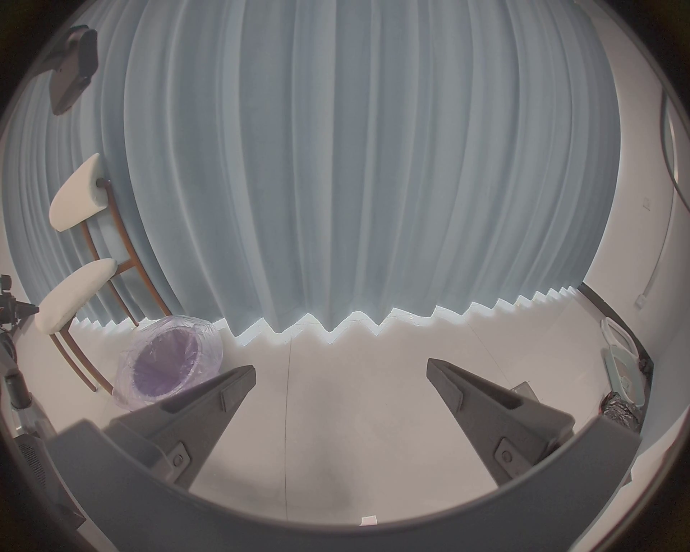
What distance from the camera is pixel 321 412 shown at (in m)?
0.498

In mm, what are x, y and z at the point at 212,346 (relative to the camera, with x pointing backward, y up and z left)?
(-407, -183, 342)

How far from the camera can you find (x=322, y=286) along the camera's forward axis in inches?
24.70

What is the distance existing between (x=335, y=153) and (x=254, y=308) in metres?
0.644

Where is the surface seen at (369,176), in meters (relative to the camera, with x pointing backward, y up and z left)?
(-0.447, 0.258, -0.067)

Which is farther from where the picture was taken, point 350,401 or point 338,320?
point 338,320

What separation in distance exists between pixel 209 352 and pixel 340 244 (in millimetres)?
478

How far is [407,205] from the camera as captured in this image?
1.578ft

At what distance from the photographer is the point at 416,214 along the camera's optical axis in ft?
1.636

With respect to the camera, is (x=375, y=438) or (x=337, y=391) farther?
(x=337, y=391)

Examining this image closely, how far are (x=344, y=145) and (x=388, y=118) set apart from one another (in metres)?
0.126

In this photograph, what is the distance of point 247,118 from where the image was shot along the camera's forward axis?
0.314 meters

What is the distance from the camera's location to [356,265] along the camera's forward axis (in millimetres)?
659

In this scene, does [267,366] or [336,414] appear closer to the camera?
[336,414]

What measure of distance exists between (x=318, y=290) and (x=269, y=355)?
1.018 ft

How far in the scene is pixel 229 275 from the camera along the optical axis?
1.923 feet

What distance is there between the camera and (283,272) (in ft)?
2.073

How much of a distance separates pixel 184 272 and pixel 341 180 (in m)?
0.638

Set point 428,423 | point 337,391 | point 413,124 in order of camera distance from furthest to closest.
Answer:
point 337,391, point 428,423, point 413,124

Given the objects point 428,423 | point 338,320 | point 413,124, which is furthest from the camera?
point 338,320

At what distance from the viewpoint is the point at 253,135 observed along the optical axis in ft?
1.152

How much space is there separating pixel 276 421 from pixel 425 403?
1.529 feet

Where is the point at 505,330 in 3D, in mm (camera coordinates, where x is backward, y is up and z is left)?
(-660, -244, -723)
